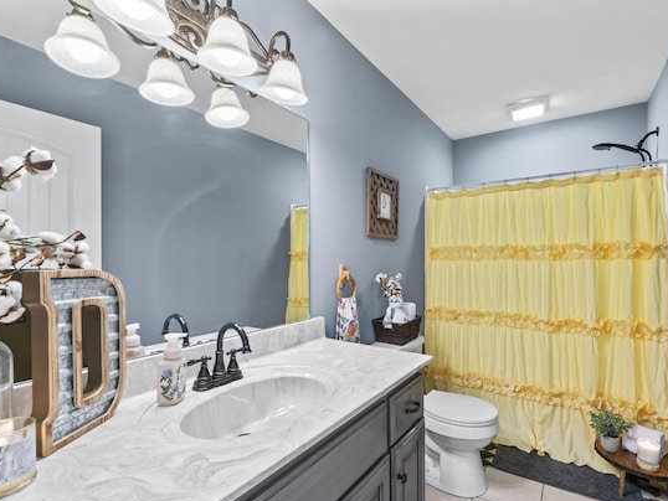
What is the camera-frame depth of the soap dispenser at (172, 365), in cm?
91.9
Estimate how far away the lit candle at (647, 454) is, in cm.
176.5
